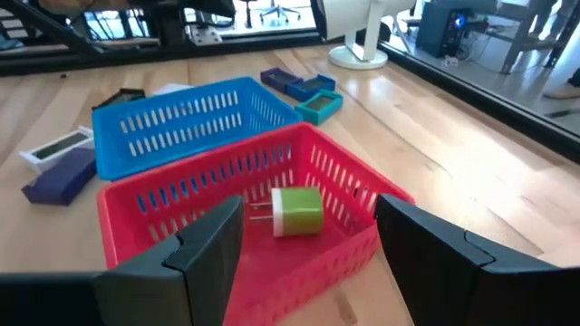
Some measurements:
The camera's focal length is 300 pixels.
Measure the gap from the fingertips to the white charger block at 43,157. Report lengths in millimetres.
302 mm

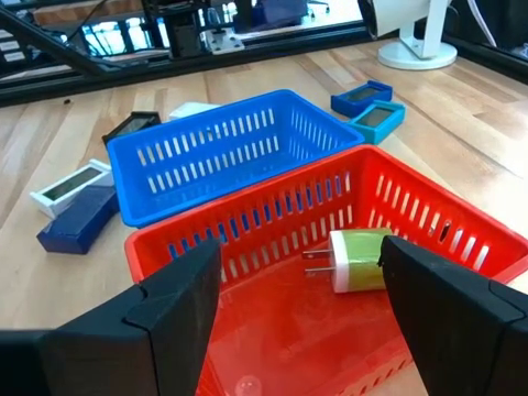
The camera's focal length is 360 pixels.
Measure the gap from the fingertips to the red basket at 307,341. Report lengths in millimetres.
96 mm

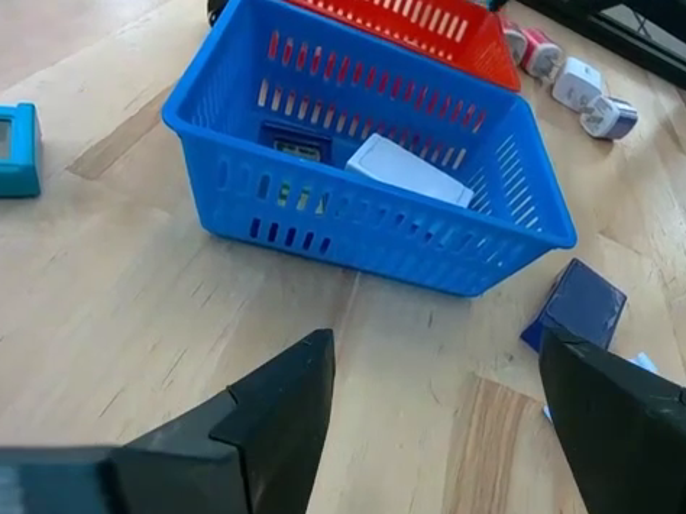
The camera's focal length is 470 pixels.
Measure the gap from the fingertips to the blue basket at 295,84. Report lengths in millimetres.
180 mm

